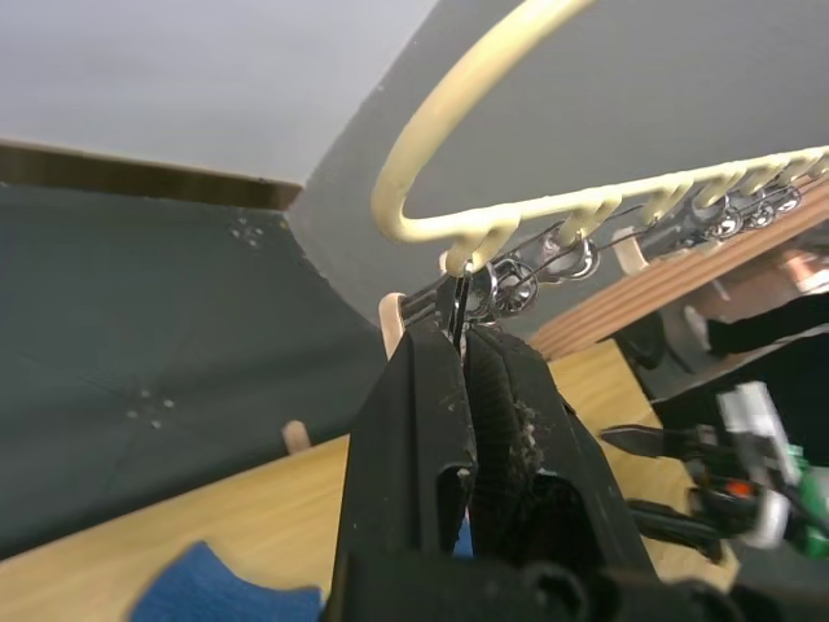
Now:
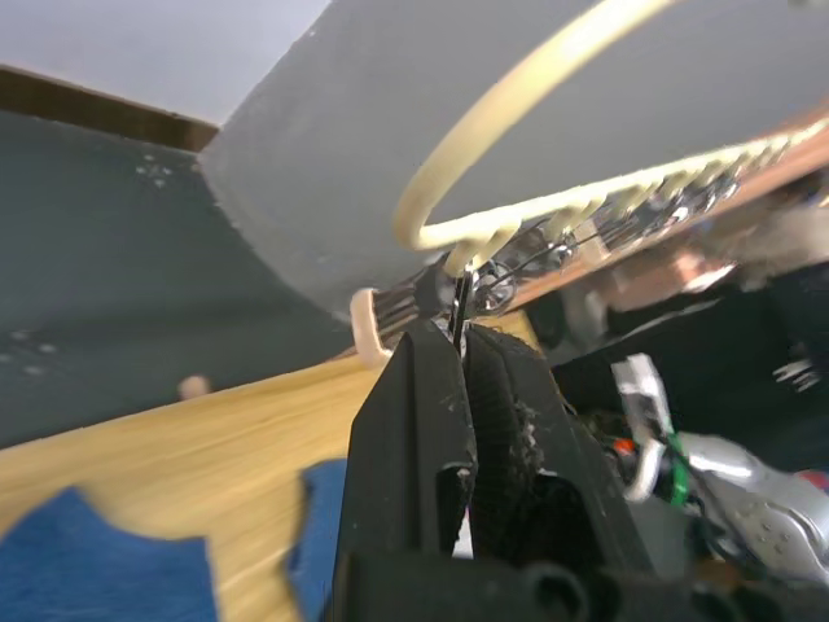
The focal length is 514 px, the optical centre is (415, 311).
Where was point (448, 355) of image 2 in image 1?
on the gripper
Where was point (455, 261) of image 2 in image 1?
moved
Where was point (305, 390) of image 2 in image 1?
hidden
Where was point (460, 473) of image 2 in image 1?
on the gripper
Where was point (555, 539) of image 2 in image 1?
on the gripper
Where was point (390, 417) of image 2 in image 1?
on the gripper
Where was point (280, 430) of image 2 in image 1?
hidden
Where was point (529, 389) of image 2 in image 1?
on the gripper
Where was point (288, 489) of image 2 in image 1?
hidden
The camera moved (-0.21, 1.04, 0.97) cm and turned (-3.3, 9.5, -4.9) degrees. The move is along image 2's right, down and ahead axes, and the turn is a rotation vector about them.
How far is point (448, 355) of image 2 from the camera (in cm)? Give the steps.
Match in image 1: it moves with the camera, so can't triangulate
Depth: about 7.9 cm
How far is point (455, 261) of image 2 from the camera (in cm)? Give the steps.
Match in image 1: it moved, so can't triangulate
Depth: about 9.3 cm
